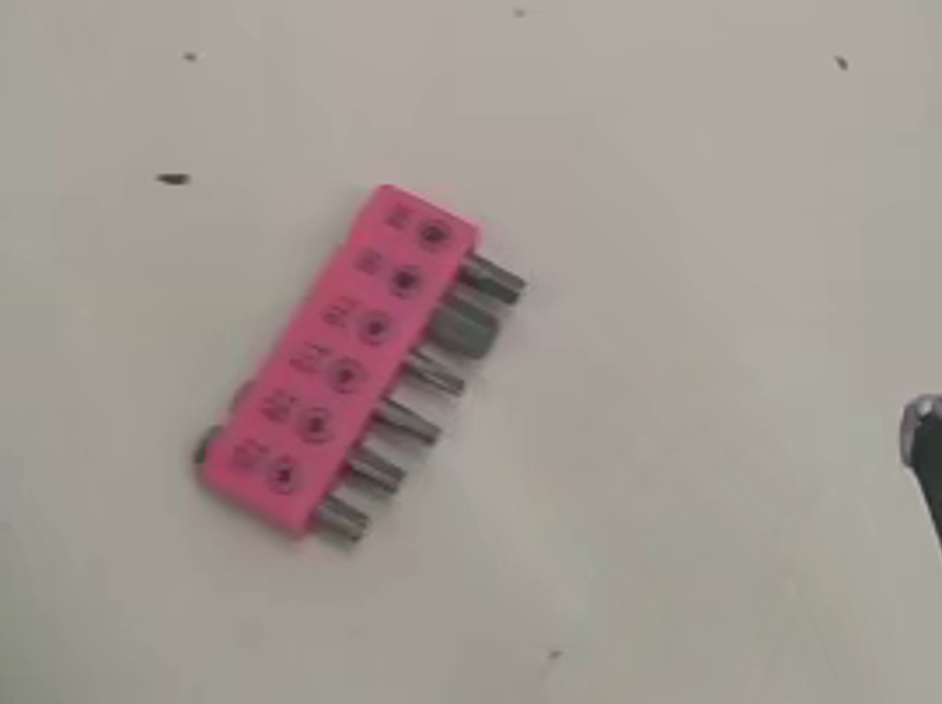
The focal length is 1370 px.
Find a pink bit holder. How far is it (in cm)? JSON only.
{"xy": [402, 297], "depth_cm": 18.0}
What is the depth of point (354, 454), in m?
0.176
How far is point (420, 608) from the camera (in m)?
0.170
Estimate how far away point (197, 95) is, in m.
0.197
